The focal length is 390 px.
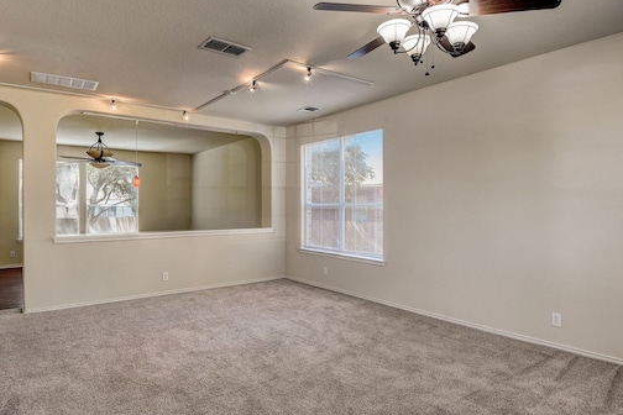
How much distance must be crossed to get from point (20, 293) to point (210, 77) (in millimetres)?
4393

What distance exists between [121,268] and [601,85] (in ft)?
17.8

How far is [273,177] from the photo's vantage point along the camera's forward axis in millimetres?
6452

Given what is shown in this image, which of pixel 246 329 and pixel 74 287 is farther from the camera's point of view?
pixel 74 287

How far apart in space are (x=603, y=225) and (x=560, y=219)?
1.00 ft

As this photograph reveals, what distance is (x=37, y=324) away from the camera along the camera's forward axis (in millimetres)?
3973

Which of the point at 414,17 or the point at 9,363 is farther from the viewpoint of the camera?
the point at 9,363

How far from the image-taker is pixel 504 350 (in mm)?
3414

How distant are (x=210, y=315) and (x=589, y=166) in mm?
3908

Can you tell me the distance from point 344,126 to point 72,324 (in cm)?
408

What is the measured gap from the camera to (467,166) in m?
4.09

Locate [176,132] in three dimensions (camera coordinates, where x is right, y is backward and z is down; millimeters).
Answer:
(-2007, -5674, -1104)

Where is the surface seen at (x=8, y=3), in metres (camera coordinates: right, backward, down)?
(-1.98, -2.46, -1.33)

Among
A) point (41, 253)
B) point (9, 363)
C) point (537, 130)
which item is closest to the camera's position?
point (9, 363)

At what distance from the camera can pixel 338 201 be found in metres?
5.63

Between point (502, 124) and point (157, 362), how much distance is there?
12.3 feet

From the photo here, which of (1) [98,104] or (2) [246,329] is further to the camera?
(1) [98,104]

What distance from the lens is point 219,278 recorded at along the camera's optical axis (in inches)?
231

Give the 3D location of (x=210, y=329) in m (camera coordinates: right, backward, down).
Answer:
(-1.02, -3.90, 1.23)

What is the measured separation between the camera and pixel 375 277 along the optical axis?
5029 millimetres

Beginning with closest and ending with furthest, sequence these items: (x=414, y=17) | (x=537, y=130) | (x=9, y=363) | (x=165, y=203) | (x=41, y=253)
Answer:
(x=414, y=17), (x=9, y=363), (x=537, y=130), (x=41, y=253), (x=165, y=203)

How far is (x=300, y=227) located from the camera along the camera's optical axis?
6.28 meters

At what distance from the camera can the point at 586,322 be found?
329 centimetres
